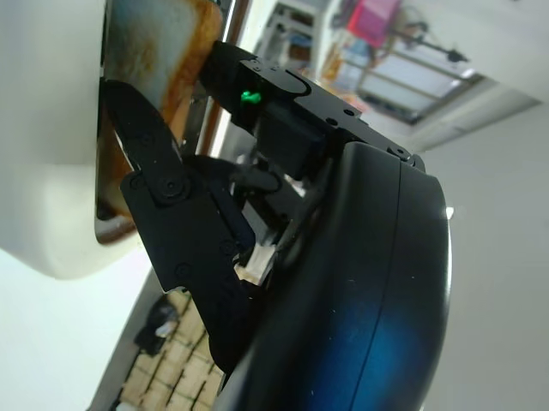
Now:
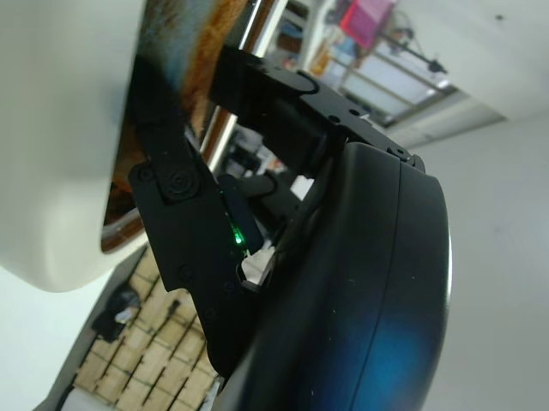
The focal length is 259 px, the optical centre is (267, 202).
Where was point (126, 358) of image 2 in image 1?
[168, 372]
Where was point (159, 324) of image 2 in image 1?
[198, 337]
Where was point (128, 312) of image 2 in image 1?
[167, 326]
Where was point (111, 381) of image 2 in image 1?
[155, 395]
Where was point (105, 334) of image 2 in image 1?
[148, 348]
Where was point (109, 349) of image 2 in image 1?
[151, 363]
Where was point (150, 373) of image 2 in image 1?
[191, 387]
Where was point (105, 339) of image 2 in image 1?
[148, 353]
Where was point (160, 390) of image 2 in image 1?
[202, 404]
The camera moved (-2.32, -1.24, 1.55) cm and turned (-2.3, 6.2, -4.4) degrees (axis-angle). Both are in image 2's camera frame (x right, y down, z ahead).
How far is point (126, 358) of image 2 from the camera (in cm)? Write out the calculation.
Match in image 1: (168, 372)
Lens distortion: small
Without the rotation = (168, 372) rotated by (2.3, -6.2, 4.4) degrees = (124, 356)
Parallax in x = 124 - 126 = -2 px, too small to triangulate
Estimated depth ≈ 277.9 cm
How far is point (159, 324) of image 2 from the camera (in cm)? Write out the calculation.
Match in image 1: (198, 337)
Lens distortion: small
Without the rotation = (198, 337) rotated by (2.3, -6.2, 4.4) degrees = (159, 322)
Parallax in y = 322 - 324 = -2 px, too small to triangulate
Estimated depth ≈ 291.9 cm
